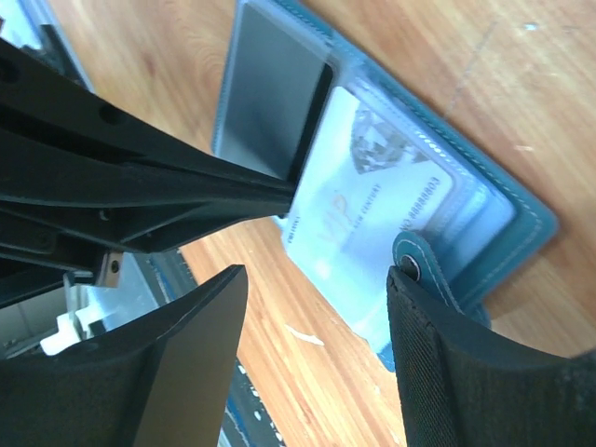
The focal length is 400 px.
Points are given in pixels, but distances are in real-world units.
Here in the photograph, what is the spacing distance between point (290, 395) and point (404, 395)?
0.596 ft

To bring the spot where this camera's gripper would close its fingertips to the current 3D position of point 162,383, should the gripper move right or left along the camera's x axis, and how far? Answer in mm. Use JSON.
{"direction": "left", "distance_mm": 31}

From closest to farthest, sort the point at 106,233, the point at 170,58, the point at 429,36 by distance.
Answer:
the point at 429,36, the point at 106,233, the point at 170,58

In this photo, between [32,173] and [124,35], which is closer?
[32,173]

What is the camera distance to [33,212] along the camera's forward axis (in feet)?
0.49

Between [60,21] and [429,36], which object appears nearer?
[429,36]

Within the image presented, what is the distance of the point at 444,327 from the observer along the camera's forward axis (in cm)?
8.4

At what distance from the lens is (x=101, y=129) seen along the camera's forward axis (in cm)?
14.8

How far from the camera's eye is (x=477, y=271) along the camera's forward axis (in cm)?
12.5

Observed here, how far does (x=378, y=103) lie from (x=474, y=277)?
2.55 inches

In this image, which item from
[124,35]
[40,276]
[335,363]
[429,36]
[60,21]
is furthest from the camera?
[40,276]

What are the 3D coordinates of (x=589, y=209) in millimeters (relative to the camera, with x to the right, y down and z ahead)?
(77, -4, 99)

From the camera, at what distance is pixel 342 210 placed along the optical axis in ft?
0.52

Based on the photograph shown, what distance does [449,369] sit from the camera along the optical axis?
0.217 ft

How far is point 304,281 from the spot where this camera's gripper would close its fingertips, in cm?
6.9

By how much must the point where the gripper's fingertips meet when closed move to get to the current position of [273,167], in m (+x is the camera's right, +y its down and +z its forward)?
(-0.017, -0.045, 0.039)

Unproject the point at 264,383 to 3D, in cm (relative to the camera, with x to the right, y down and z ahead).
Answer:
(-2.5, 11.8, 30.0)

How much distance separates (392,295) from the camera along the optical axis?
12.7 centimetres

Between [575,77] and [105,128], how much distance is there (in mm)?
149

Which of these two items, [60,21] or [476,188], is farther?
[60,21]

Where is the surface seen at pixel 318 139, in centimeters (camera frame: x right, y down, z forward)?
(0.8, -3.3, 15.6)

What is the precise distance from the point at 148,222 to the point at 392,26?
0.423ft

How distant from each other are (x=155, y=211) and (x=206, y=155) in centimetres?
3.6

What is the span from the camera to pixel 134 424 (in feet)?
0.22

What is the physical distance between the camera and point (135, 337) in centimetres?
8.3

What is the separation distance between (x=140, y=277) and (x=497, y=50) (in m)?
0.43

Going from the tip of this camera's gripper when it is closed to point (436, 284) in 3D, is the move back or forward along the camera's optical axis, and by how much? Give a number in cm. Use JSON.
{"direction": "back", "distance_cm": 2.7}
